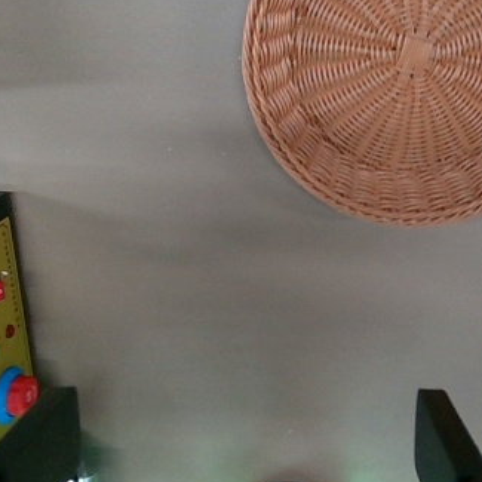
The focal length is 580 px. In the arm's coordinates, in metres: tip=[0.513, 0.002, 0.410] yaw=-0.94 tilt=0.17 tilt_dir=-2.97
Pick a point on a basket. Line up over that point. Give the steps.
Basket: at (427, 21)
Going straight down, the gripper lands at: (309, 140)
Gap right in the image ≈ 0.102 m
Gap up in the image ≈ 0.104 m
Image right, in the arm's axes = (cos(yaw), sin(yaw)) = (cos(-0.94), sin(-0.94)) = (0.590, -0.808)
Image up, in the arm's axes = (-sin(yaw), cos(yaw)) = (0.808, 0.590)
Move = gap right * image right + gap up * image up = 0.102 * (0.590, -0.808) + 0.104 * (0.808, 0.590) = (0.144, -0.021) m
Goal = tip + move = (0.513, 0.002) + (0.144, -0.021) = (0.657, -0.019) m
Length of the move = sqrt(0.144^2 + (-0.021)^2) = 0.146 m
Lined up already (within 0.02 m)? 0.146 >= 0.02, so no
